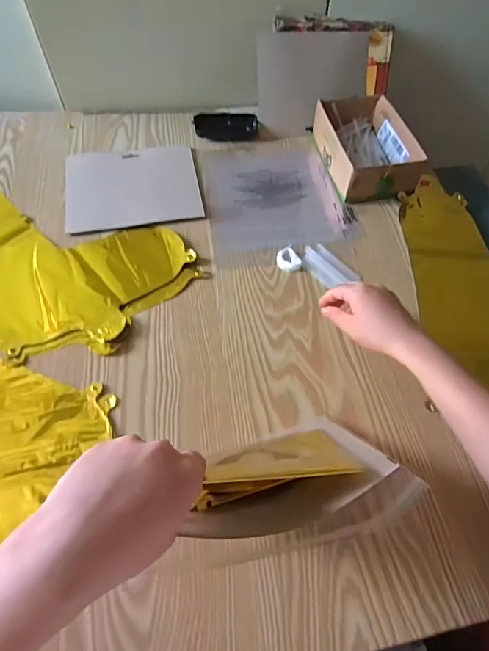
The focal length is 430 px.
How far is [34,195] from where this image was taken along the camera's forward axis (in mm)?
661

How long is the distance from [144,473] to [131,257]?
396 millimetres

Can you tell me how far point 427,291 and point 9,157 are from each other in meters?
0.692

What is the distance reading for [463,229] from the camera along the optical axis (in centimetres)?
61.9

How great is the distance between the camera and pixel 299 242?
61.7 centimetres

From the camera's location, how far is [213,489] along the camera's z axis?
13.86 inches

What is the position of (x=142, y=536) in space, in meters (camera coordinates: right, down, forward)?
(-0.052, 0.108, 0.244)

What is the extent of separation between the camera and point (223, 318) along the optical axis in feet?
1.813

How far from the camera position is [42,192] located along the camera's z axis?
665 mm

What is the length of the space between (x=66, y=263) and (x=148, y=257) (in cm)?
10.7

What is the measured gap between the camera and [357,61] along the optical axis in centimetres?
69.5

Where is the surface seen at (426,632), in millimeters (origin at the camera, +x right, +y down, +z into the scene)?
(158, 262, 390)

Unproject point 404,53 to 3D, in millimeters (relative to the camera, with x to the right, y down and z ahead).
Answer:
(325, -552, 793)

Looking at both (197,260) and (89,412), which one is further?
(197,260)

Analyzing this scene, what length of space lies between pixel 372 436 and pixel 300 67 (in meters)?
0.609

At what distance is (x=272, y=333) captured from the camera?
21.32 inches

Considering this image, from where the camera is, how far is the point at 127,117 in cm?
76.8

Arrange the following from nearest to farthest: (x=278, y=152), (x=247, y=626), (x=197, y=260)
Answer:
(x=247, y=626) < (x=197, y=260) < (x=278, y=152)

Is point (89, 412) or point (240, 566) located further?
point (89, 412)

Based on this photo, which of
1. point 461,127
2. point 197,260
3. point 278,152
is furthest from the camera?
point 461,127

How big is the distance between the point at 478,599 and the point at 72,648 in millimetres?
351

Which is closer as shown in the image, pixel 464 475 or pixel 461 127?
pixel 464 475

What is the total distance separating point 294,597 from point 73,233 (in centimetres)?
52.1
